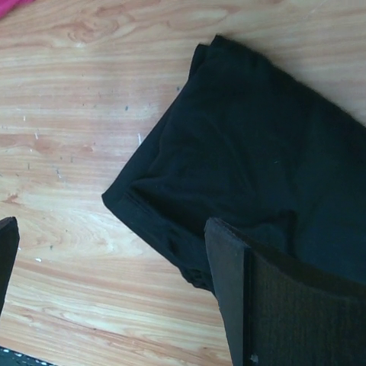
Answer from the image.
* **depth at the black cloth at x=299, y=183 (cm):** 22.0
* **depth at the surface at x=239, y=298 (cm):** 11.0
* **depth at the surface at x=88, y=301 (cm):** 33.0
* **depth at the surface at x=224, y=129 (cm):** 22.5
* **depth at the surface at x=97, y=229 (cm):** 30.5
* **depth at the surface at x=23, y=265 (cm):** 34.1
